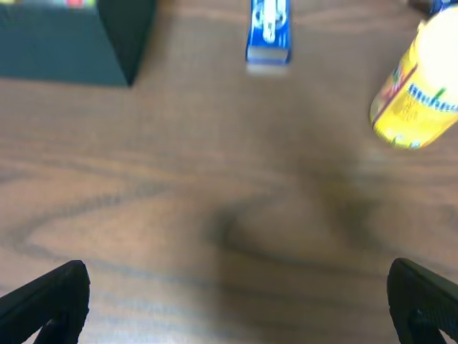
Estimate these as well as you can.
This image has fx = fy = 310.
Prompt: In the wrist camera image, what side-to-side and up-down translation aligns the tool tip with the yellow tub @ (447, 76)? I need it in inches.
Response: right: 4.9, up: 1.8

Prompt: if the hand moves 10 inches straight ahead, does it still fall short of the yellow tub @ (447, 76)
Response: no

